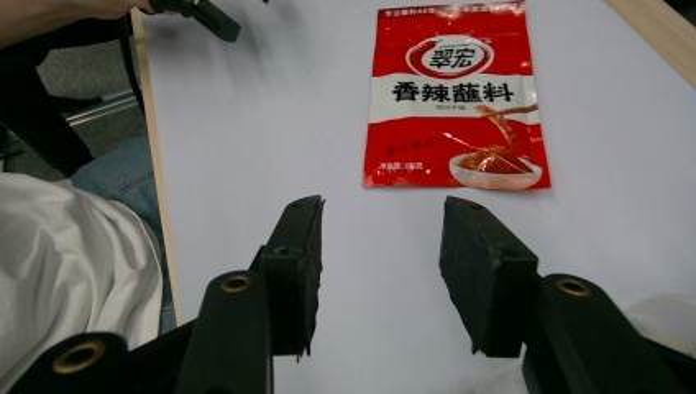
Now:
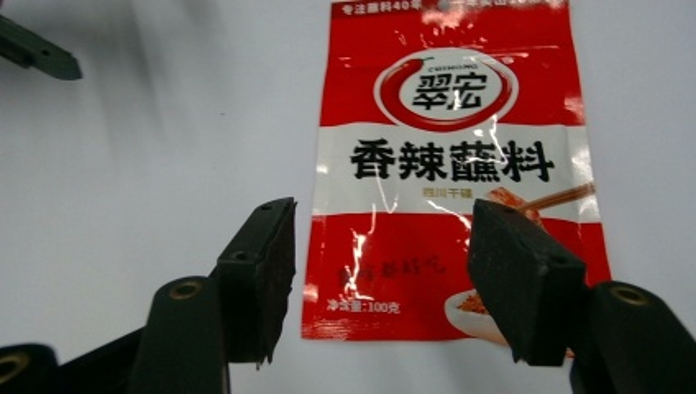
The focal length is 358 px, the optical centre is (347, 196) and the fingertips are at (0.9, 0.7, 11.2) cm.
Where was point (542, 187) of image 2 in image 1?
[506, 104]
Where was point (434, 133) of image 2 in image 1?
[442, 79]
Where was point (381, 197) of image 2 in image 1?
[411, 110]
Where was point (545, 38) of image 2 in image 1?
[511, 29]
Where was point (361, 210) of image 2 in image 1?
[399, 117]
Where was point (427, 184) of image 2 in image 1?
[438, 103]
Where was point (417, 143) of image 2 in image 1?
[432, 84]
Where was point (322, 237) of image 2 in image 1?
[375, 133]
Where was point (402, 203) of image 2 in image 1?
[424, 113]
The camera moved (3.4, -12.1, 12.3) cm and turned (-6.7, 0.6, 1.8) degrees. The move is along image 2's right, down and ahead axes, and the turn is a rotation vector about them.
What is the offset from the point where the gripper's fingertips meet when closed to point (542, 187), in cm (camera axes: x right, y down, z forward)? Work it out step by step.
Match in image 1: (506, 104)
Lens distortion: small
Without the rotation = (506, 104) rotated by (6.7, -0.6, -1.8) degrees = (504, 53)
Shift in y = 53 − 187 = -134 px
Pixels from centre = 53 − 196 = -143 px
Depth = (focal length × move down − pixels from centre × move ahead) ÷ shift = (358 × (-12.1) − (-143) × 12.3) ÷ (-134) = (-4331.8 − (-1758.9)) ÷ (-134) = -2572.9 ÷ (-134) = 19.2 cm
Right of the camera = (x − centre x) × depth ÷ focal length = (542 − 347) × 19.2 ÷ 358 = 10.5 cm
Down from the camera = (y − centre y) × depth ÷ focal length = (187 − 196) × 19.2 ÷ 358 = -0.5 cm
Offset = (right, down, depth) − fingertips = (10.5, -0.5, 19.2) − (0.9, 0.7, 11.2) = (9.6, -1.2, 8.0) cm
Between the fingers? no
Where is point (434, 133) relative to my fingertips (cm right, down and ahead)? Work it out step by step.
Match in image 1: (442, 79)
Lens distortion: small
Without the rotation = (442, 79) rotated by (6.7, -0.6, -1.8) degrees = (438, 28)
Shift in y = 28 − 133 = -105 px
Pixels from centre = 28 − 196 = -168 px
Depth = (focal length × move down − pixels from centre × move ahead) ÷ shift = (358 × (-12.1) − (-168) × 12.3) ÷ (-105) = (-4331.8 − (-2066.4)) ÷ (-105) = -2265.4 ÷ (-105) = 21.6 cm
Right of the camera = (x − centre x) × depth ÷ focal length = (434 − 347) × 21.6 ÷ 358 = 5.2 cm
Down from the camera = (y − centre y) × depth ÷ focal length = (133 − 196) × 21.6 ÷ 358 = -3.8 cm
Offset = (right, down, depth) − fingertips = (5.2, -3.8, 21.6) − (0.9, 0.7, 11.2) = (4.3, -4.5, 10.4) cm
Between the fingers? no
